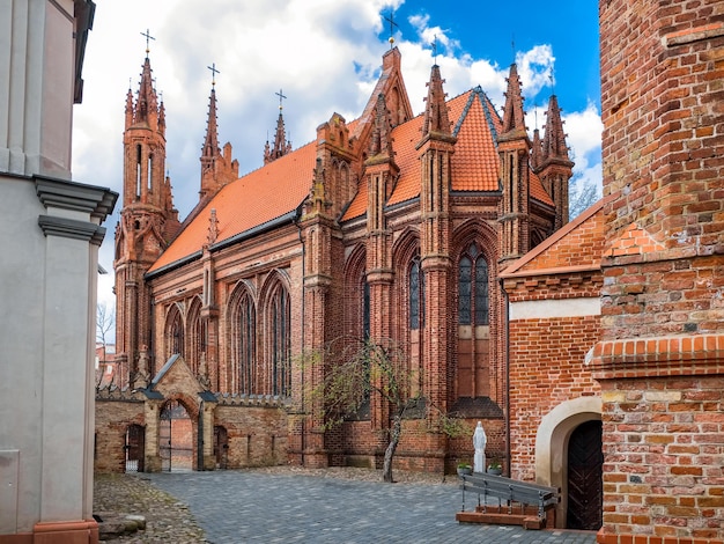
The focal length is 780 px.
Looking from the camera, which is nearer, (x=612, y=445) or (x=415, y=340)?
(x=612, y=445)

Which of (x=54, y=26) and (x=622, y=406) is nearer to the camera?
(x=622, y=406)

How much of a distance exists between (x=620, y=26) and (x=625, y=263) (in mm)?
2088

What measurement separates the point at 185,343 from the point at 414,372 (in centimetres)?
1766

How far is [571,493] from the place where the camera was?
12.4 metres

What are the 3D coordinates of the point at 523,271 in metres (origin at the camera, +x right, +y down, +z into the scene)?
(2.54, -0.01, 12.34)

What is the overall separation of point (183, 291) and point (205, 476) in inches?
613

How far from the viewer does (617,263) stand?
5.76 metres

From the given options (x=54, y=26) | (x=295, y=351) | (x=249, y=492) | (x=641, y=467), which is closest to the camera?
(x=641, y=467)

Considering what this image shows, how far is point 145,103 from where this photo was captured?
4231 cm

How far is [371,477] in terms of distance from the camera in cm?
2283

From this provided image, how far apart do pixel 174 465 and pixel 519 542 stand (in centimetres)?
2233

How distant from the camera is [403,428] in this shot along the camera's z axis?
24234 mm

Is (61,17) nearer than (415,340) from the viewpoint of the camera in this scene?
Yes

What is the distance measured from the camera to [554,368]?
12164 mm

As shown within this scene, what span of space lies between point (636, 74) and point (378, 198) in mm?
20481

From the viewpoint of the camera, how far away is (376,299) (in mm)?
25891

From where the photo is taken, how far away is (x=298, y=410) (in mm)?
27703

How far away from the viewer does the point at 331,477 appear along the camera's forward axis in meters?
22.8

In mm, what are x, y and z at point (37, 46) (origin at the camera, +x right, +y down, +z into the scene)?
(-4239, -2939, 10219)

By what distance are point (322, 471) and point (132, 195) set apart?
22980 mm

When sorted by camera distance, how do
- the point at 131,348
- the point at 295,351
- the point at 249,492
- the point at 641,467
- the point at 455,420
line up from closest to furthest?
the point at 641,467
the point at 249,492
the point at 455,420
the point at 295,351
the point at 131,348

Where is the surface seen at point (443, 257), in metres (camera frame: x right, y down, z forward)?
(2.51, -0.44, 24.06)
